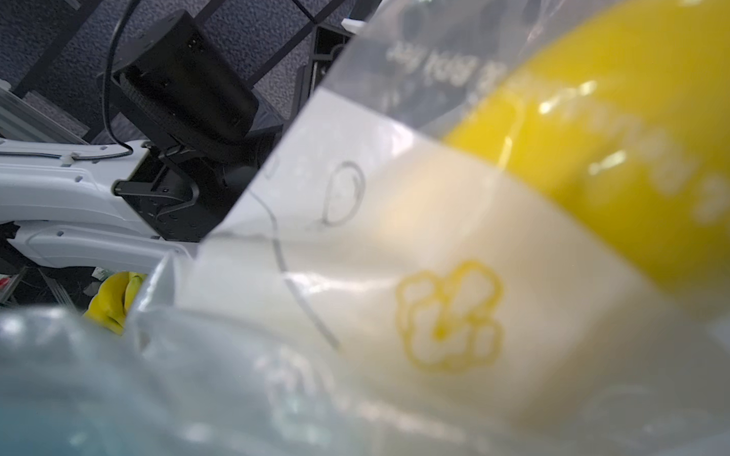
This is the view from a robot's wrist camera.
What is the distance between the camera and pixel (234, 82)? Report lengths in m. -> 0.247
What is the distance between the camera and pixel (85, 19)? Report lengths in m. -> 0.612
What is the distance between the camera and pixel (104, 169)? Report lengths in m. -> 0.307
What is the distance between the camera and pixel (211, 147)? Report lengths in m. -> 0.255
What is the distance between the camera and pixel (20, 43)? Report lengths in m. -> 0.635
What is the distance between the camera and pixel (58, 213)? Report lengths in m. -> 0.334
